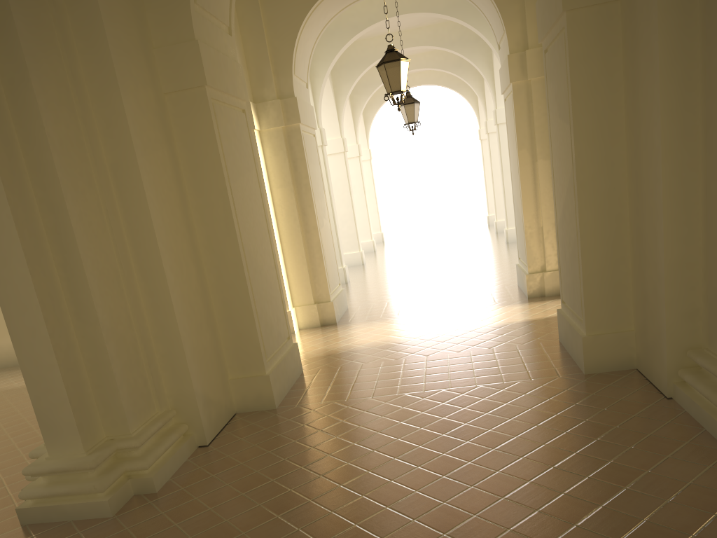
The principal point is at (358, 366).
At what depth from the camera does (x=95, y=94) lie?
5527mm

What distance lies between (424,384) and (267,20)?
7038 millimetres

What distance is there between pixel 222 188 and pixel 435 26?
1440 centimetres

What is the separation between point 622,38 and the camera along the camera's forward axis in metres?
5.74

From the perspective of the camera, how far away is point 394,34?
18.2 m

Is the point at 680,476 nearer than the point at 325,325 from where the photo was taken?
Yes

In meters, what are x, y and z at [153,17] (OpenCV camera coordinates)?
(-2.07, -3.54, 6.21)

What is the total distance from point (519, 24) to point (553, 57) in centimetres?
390

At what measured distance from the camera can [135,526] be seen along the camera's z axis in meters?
4.95

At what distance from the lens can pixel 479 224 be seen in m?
28.2

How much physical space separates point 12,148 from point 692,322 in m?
5.91

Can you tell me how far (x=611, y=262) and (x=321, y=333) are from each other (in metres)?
5.61

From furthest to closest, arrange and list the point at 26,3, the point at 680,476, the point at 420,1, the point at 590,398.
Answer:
the point at 420,1 > the point at 590,398 > the point at 26,3 > the point at 680,476

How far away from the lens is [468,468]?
4.98 m

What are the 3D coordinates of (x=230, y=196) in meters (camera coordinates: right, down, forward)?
(-1.40, -1.85, 6.68)

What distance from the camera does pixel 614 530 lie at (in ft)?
12.6

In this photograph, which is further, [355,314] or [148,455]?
[355,314]

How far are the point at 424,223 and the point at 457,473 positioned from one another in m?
32.0

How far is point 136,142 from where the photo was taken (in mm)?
5671

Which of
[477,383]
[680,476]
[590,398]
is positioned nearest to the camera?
[680,476]

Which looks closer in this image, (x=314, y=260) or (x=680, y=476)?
(x=680, y=476)

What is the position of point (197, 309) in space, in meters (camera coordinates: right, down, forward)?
(-1.73, -0.62, 6.57)

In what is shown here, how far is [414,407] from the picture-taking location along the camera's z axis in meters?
6.54
